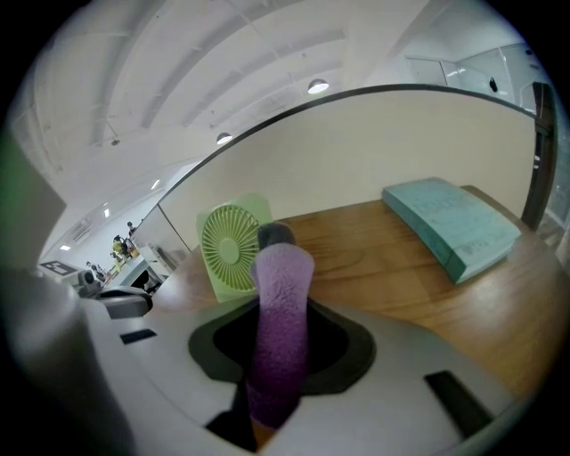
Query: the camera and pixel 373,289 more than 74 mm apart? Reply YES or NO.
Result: YES.
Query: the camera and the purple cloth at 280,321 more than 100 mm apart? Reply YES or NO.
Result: NO.
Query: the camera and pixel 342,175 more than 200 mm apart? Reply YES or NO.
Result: YES.
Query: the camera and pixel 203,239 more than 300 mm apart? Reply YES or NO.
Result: NO.
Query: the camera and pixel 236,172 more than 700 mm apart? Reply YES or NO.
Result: NO.
